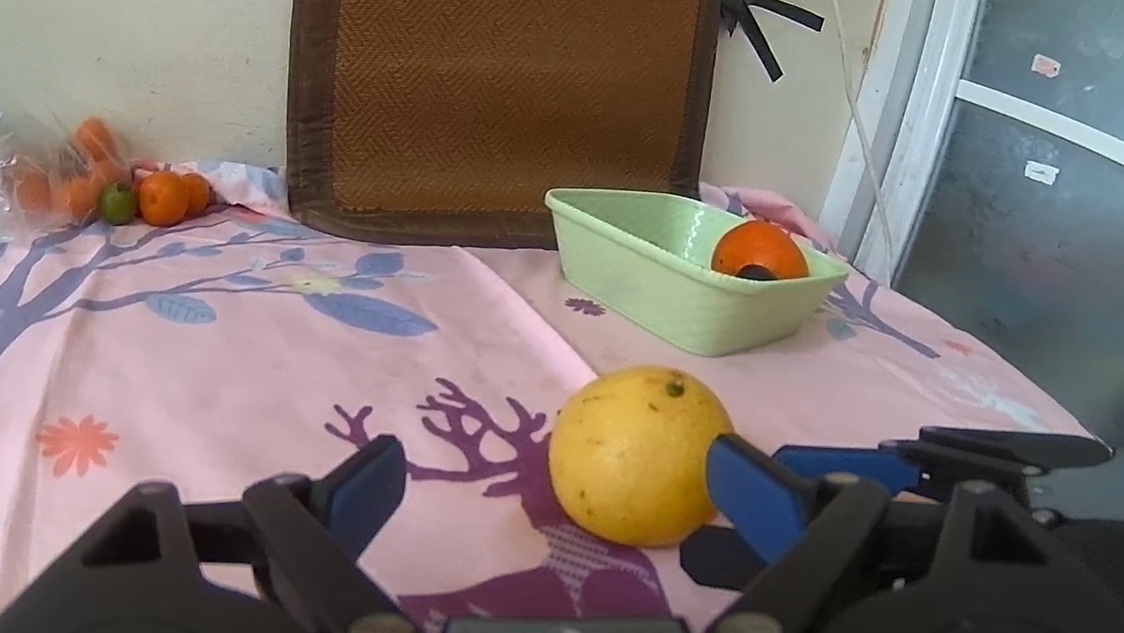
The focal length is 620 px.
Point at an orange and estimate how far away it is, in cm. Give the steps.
Location: (756, 248)
Opposite edges: (714, 250), (800, 250)
Apparent span = 800 - 714 = 86 px
Physical span ≈ 5.9 cm
Depth = focal length × physical span / apparent span = 620 × 5.9 / 86 = 42.5 cm
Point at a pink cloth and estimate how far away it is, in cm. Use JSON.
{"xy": [214, 354], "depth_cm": 23.7}
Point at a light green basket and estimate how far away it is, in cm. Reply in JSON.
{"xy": [640, 252], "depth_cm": 34.0}
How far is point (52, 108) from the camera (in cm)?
34.3
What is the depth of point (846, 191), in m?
0.735
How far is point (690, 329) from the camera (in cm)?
34.1
